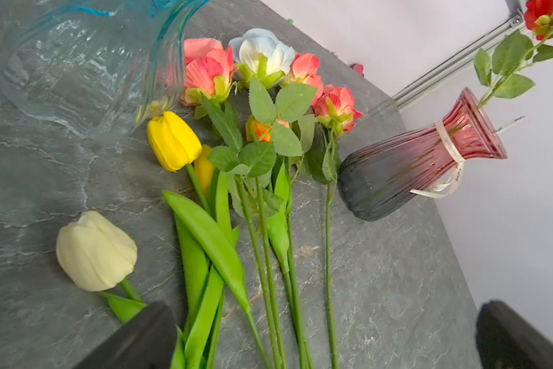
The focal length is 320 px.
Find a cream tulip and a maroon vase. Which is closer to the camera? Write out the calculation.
Cream tulip: at (94, 249), depth ≈ 18.3 cm
Maroon vase: at (403, 164), depth ≈ 44.2 cm
Compare the depths: 18.3 < 44.2
Closer: cream tulip
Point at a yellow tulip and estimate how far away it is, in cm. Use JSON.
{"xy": [173, 138], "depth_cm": 24.8}
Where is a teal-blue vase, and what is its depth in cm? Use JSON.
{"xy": [88, 20], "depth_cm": 17.8}
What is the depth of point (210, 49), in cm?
30.8
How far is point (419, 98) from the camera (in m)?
0.93
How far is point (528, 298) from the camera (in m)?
0.67
